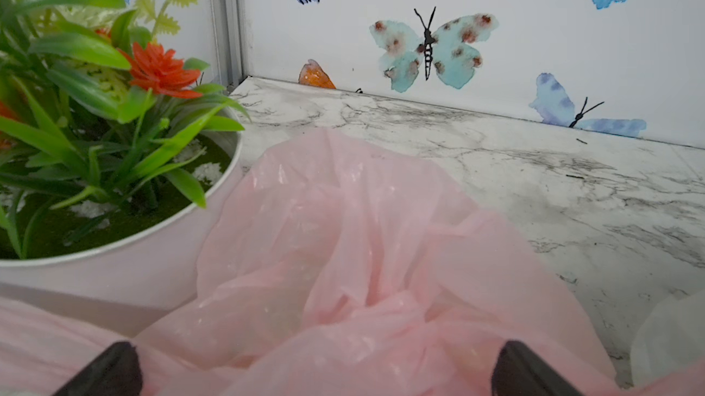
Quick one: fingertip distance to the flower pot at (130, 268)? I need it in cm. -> 7.8 cm.
